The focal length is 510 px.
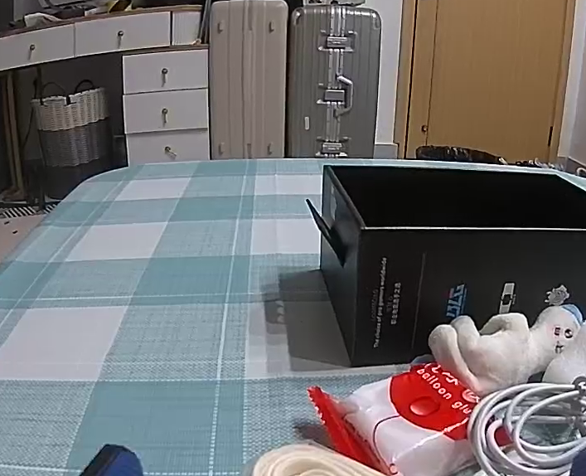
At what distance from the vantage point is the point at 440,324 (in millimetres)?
229

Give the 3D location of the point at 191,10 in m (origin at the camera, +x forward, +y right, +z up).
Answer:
(1.821, -0.413, 0.888)

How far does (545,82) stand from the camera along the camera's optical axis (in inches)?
94.10

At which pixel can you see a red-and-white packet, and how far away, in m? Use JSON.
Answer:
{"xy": [412, 421], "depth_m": 0.180}

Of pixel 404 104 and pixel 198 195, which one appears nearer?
pixel 198 195

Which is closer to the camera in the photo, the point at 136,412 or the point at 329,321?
the point at 136,412

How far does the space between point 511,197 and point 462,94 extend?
2.30 m

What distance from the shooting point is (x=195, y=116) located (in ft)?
6.41

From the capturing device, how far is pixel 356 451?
0.18 meters

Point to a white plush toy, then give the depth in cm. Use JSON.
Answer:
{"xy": [486, 342], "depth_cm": 21.2}

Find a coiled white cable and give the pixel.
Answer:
(569, 421)

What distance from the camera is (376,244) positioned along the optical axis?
22.6cm

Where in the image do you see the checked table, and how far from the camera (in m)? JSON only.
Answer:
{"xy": [97, 347], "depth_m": 0.265}

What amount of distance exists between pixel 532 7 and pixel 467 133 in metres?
0.78

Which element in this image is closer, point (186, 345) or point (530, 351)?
point (530, 351)

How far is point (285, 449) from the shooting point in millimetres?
167

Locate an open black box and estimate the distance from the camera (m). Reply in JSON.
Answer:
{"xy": [486, 255], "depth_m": 0.232}

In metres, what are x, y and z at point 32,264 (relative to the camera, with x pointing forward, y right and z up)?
(0.366, -0.207, -0.016)

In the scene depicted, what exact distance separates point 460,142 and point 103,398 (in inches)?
100.53

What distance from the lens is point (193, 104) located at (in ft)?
6.36

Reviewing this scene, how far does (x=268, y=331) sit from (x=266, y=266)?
0.09 m

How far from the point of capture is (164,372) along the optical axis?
0.802 feet
